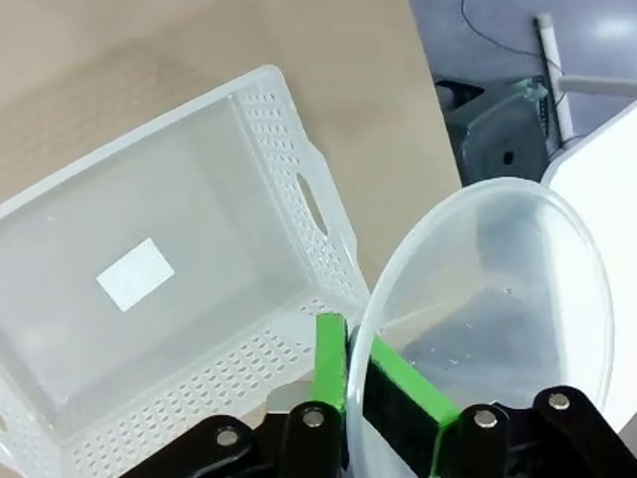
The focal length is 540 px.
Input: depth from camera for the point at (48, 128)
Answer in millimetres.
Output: 339 mm.
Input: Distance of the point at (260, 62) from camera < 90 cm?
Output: Yes.
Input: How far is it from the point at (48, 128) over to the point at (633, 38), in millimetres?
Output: 2420 mm.
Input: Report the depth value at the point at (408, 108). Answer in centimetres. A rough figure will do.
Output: 48 cm.
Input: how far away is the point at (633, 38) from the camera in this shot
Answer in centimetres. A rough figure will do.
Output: 199 cm.
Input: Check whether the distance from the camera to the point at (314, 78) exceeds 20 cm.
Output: Yes.
